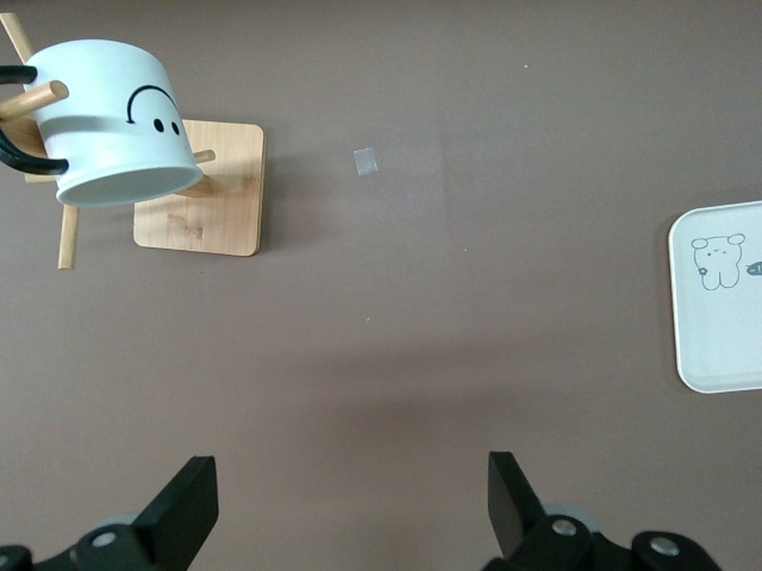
whats the distance gripper tips -> the cup
I need it in mm.
Answer:
249
